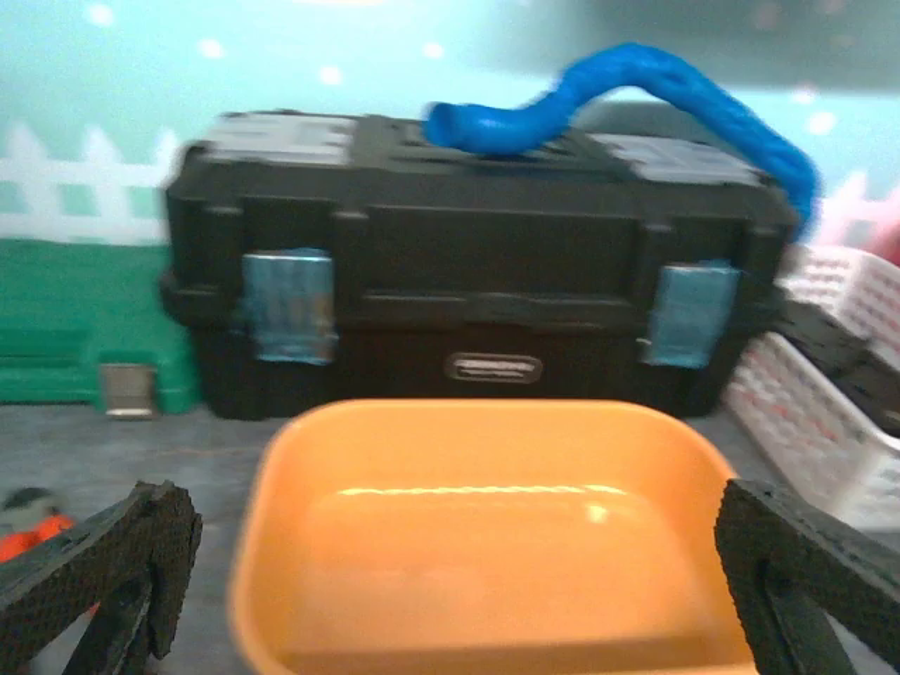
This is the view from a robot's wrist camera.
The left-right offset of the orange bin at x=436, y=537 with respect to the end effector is 1.6 centimetres to the left.
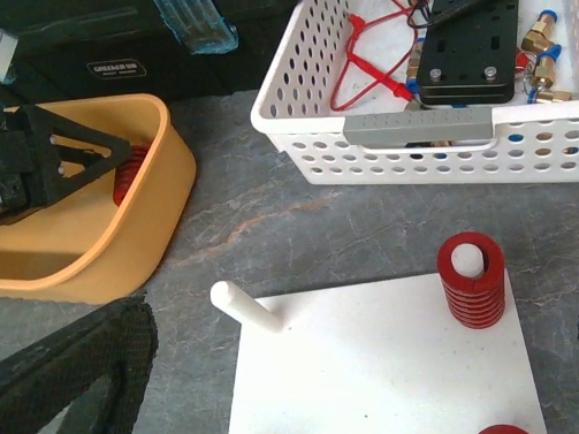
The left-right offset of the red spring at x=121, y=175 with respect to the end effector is 19.2 centimetres to the left.
